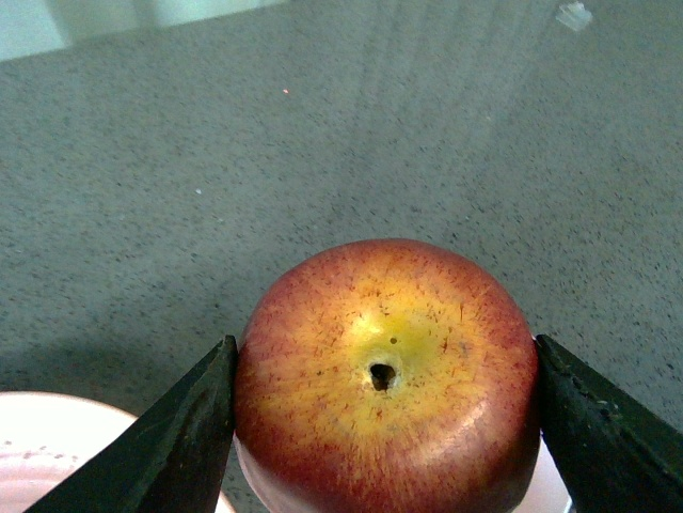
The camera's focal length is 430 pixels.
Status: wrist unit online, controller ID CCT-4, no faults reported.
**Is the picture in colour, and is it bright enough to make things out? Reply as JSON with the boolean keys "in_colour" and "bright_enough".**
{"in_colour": true, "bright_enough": true}

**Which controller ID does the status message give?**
The controller ID given is CCT-4.

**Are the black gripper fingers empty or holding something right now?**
Holding something

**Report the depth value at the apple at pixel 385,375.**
About 8.6 centimetres.

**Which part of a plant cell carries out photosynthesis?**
The chloroplast

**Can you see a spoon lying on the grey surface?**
No, there is no spoon to be seen on the grey surface.

